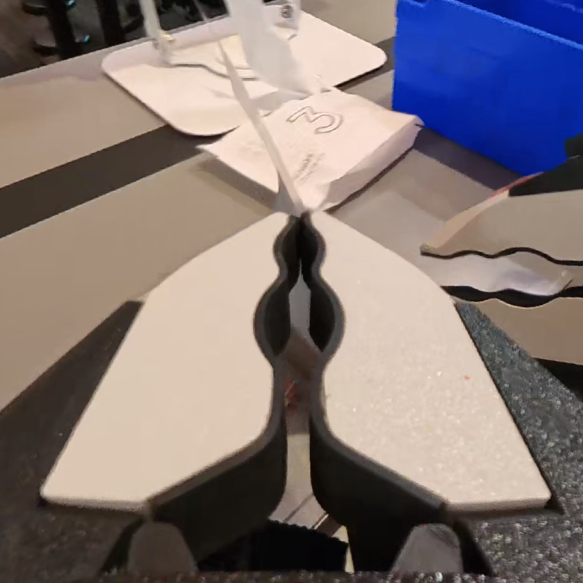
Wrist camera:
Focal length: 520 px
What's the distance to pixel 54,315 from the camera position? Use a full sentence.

Looking through the camera, pixel 54,315 is about 28.6 centimeters away.

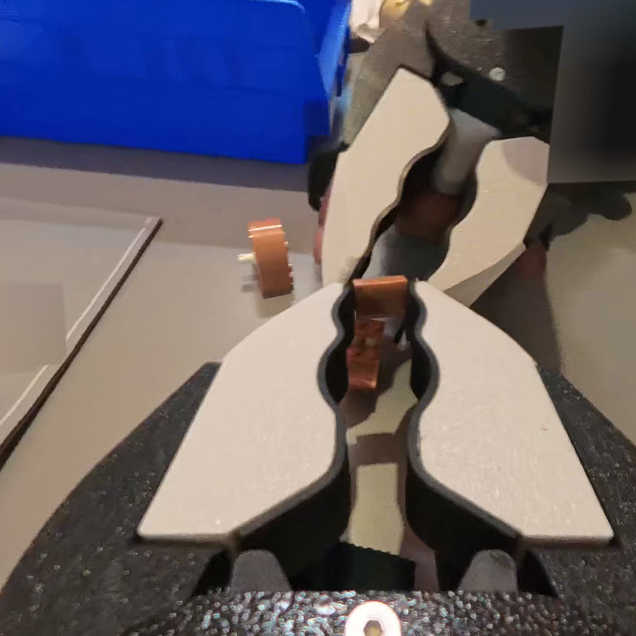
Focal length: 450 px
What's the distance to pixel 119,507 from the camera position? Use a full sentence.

Looking through the camera, pixel 119,507 is about 7.0 centimeters away.

